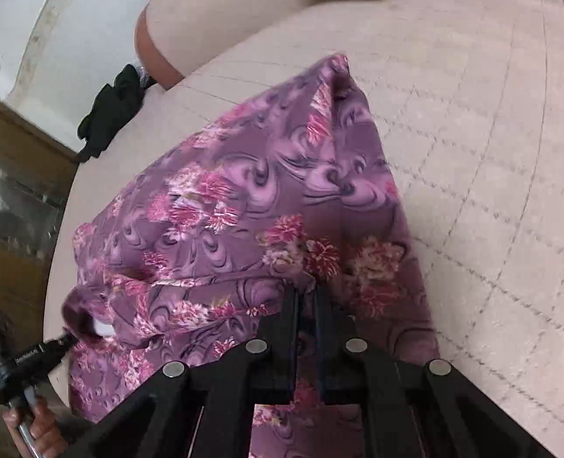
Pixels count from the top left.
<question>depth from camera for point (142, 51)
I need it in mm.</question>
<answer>Maybe 469 mm.</answer>
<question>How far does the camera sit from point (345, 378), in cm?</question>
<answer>About 6.7 cm.</answer>
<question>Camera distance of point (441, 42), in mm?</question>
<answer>About 180 mm from the camera.</answer>
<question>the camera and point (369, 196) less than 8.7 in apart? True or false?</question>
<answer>true</answer>
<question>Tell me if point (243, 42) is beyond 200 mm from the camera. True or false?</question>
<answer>true</answer>
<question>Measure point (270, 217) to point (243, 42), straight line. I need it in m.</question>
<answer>Looks like 0.432 m.</answer>
